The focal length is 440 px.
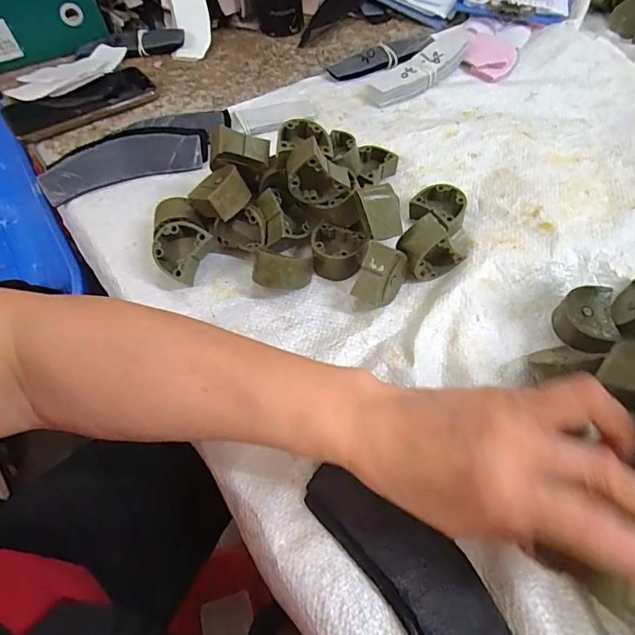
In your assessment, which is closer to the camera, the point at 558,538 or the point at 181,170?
the point at 558,538

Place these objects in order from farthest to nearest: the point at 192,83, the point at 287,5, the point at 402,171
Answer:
the point at 287,5
the point at 192,83
the point at 402,171

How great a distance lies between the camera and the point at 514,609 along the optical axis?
237 mm

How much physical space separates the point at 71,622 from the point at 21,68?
24.61 inches

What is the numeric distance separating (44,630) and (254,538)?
126 mm

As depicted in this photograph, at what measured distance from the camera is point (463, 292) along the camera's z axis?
335 millimetres

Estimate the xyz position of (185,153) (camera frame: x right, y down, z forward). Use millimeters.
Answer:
(-133, -167, 450)

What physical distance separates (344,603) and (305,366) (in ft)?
0.431

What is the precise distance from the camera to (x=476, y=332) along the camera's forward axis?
321mm

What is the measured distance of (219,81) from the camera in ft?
1.805

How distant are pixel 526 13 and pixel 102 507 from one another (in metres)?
0.754

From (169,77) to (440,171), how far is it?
1.203 feet

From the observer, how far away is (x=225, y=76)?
0.553 meters

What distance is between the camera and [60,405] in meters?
0.227

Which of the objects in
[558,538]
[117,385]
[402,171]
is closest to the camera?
[558,538]

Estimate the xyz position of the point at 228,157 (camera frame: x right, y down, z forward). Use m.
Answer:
(-0.072, -0.131, 0.360)

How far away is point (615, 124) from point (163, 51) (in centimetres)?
56.1

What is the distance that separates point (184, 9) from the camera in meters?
0.589

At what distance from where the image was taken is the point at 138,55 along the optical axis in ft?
1.896

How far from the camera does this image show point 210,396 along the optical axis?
0.742ft

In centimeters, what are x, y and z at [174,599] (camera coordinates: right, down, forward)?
(-11.7, 23.1, 38.6)

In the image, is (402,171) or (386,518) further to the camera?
(402,171)
